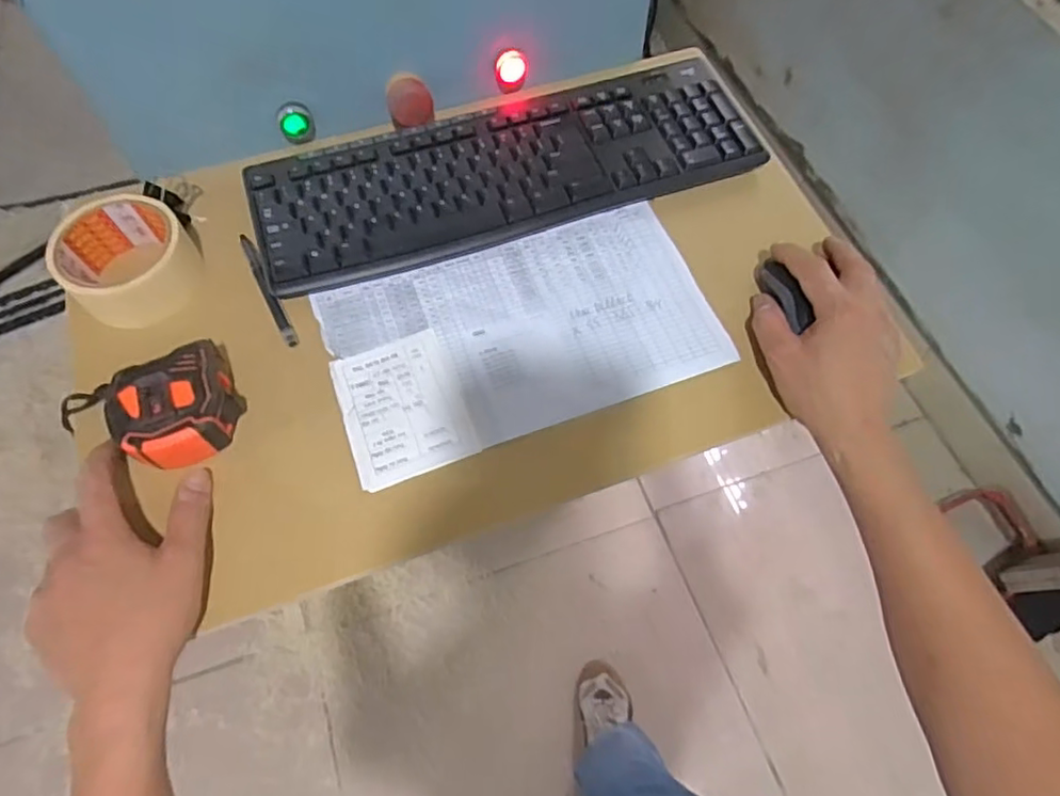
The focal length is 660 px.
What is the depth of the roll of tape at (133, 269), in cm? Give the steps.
Edges: (45, 262), (201, 262)
Physical size ≈ 11.9 cm
Apparent size = 201 − 45 = 156 px
Distance = focal length × physical size / apparent size = 660 × 11.9 / 156 = 50.3 cm
